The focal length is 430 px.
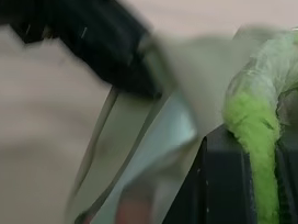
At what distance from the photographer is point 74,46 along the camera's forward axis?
8.25 inches

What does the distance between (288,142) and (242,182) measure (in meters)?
0.015

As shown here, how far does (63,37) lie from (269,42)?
13.0 cm

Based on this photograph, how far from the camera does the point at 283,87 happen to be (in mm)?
99

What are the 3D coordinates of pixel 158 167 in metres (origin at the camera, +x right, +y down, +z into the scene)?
(0.003, 0.017, 0.136)

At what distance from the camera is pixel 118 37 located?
0.629 ft

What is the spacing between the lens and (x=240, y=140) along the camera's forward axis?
0.258 ft

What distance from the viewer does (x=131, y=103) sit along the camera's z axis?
20.2 cm

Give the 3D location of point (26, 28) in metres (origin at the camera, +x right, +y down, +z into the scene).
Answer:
(-0.059, -0.041, 0.221)

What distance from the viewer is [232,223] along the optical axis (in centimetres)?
6.2

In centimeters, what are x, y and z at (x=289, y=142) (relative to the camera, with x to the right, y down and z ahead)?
(2.6, 0.6, 7.7)

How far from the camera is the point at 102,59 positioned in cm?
19.8

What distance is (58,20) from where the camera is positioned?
0.206 metres

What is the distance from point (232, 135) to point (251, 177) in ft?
0.045

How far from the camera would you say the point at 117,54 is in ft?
0.622
